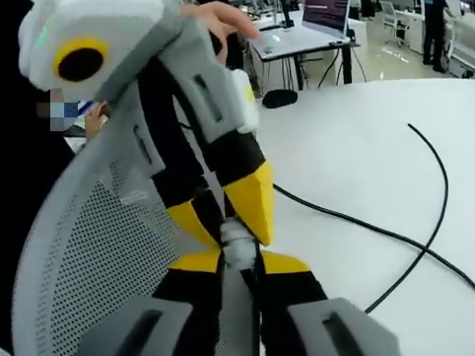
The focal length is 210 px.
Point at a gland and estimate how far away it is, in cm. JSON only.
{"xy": [236, 243], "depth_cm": 11.0}
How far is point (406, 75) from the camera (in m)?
2.127
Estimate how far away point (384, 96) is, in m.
0.478
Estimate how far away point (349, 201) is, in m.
0.296
